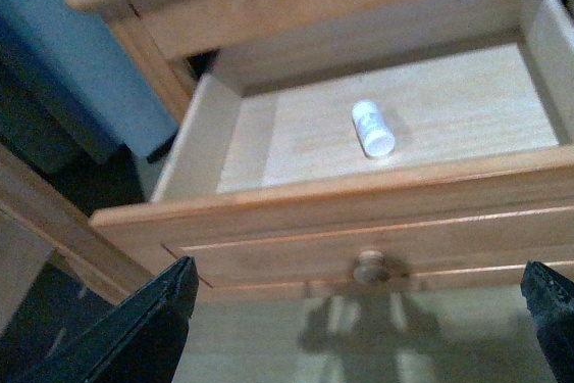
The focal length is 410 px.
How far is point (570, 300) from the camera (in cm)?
8.3
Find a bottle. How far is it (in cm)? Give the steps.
Position in the image: (373, 129)
Edge pixels: (357, 136), (386, 122)
Apparent size = sqrt((386 - 357)^2 + (136 - 122)^2) = 32 px
Real size: about 3.0 cm
Depth = focal length * real size / apparent size = 410 * 3.0 / 32 = 38.4 cm
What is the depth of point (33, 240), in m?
0.546
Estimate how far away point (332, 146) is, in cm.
42.2
